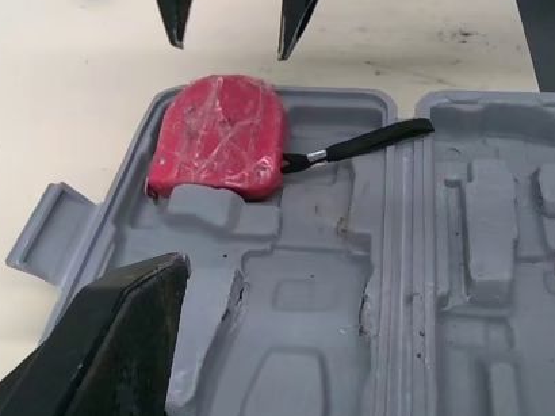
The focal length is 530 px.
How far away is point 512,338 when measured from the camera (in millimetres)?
179

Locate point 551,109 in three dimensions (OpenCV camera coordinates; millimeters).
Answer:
(124, -45, 231)

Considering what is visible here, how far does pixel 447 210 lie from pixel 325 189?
0.05 metres

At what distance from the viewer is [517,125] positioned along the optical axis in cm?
23.6

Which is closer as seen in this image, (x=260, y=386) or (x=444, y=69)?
(x=260, y=386)

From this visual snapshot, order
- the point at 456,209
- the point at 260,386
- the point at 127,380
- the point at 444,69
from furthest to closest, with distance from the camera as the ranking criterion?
the point at 444,69
the point at 456,209
the point at 260,386
the point at 127,380

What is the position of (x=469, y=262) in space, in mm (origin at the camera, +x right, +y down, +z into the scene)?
(72, 20, 194)

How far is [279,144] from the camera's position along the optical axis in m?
0.24

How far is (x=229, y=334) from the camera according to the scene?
19.8 cm

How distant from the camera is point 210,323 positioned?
0.647 ft

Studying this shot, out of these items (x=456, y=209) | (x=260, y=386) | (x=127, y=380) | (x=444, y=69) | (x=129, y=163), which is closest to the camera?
(x=127, y=380)

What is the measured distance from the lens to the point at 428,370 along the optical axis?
0.17 meters

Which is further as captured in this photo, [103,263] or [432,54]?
[432,54]

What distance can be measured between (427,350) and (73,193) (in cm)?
14.9

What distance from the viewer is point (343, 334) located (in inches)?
7.57

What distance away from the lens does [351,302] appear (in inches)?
7.87

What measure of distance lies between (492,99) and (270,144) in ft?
0.34

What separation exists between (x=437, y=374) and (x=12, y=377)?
137 millimetres

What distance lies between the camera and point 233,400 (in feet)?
0.60

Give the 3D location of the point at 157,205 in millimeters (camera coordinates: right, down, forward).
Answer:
(-52, -1, 242)

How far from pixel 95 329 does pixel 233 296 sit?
136mm

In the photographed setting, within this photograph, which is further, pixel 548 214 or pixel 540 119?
pixel 540 119
